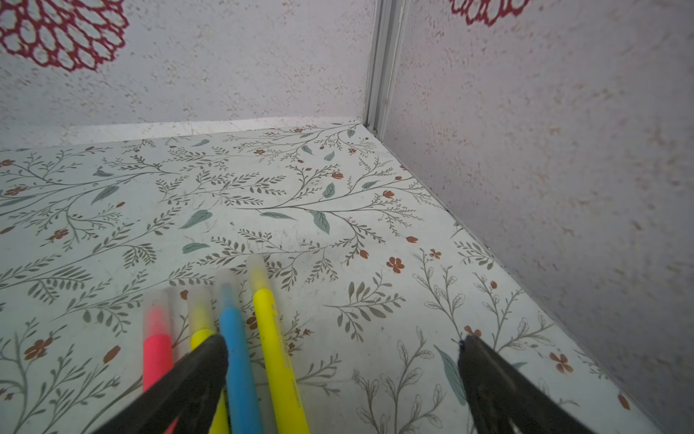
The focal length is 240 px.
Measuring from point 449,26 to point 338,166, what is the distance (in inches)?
9.06

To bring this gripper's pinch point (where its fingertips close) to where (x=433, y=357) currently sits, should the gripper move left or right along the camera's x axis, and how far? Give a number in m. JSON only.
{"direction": "right", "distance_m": 0.065}

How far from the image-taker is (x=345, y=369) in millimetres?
165

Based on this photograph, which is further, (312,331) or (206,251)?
(206,251)

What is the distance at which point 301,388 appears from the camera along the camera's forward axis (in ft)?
0.508

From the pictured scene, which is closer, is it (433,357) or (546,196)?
(433,357)

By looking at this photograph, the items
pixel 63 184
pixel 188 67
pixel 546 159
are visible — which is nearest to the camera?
pixel 546 159

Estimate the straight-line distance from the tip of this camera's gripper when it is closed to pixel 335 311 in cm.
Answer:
10.3

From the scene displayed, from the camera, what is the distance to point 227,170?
0.324 m

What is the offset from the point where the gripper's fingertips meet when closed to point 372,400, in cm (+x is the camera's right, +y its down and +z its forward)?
(1.9, 6.2, 5.9)

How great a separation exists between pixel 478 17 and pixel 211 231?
37.9 centimetres

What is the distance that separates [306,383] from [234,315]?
66 millimetres

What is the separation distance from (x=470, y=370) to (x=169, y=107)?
50.2 centimetres

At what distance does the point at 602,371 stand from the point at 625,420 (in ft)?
0.089

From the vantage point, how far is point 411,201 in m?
0.306

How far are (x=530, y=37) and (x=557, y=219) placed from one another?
17.2 centimetres

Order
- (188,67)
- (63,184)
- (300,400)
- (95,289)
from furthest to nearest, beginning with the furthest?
(188,67) → (63,184) → (95,289) → (300,400)

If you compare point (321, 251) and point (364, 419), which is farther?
point (321, 251)

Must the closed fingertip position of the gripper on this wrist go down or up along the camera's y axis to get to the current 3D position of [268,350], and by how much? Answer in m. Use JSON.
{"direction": "down", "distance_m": 0.035}

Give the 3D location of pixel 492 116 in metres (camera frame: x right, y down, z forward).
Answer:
(0.178, -0.106, 0.291)

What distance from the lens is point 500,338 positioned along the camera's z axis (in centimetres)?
18.9

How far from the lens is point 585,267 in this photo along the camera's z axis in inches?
9.03

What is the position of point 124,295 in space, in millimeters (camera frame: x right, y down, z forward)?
(-173, 62, 190)

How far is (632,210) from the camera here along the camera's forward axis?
195mm

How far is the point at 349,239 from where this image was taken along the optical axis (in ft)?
0.826

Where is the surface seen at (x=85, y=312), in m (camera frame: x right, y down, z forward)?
(-0.192, 0.071, 0.179)

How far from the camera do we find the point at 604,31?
0.193 meters
